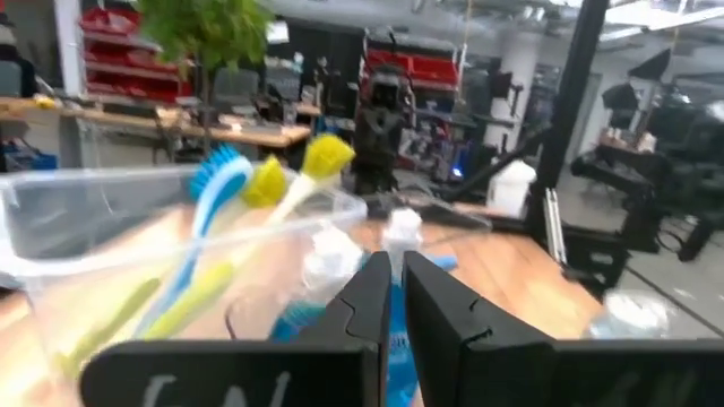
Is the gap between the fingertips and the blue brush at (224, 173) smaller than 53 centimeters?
Yes
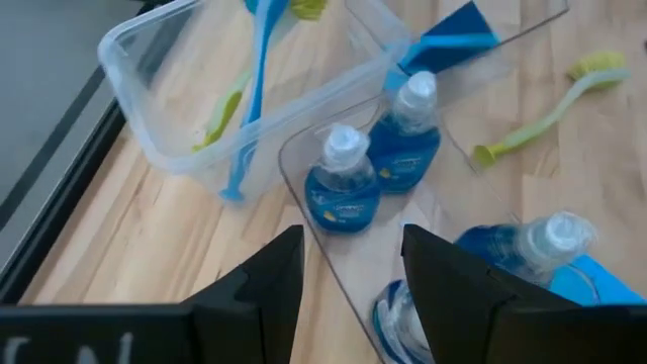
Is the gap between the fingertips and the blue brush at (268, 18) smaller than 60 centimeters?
Yes
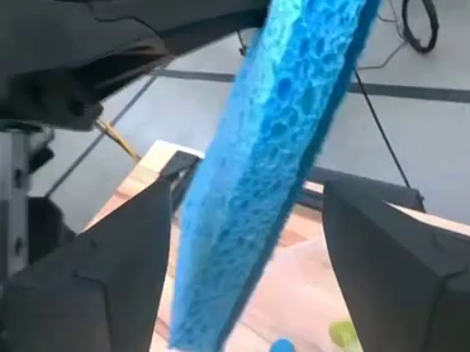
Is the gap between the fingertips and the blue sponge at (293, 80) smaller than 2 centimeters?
No
